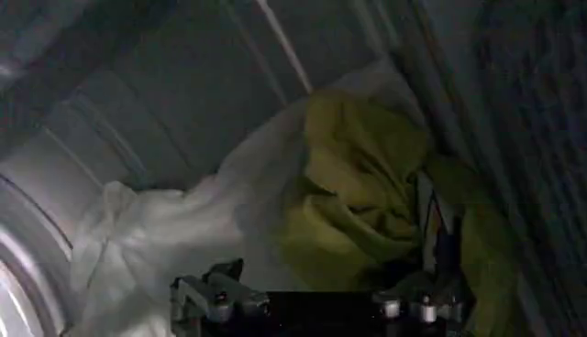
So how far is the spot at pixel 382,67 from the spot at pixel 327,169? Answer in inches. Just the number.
3.3
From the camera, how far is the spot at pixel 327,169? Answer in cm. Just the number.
17.9
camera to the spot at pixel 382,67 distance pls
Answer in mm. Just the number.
203
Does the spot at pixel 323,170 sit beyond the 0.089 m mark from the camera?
Yes.
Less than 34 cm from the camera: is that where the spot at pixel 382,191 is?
Yes.
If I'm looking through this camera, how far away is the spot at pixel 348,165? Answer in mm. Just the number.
180
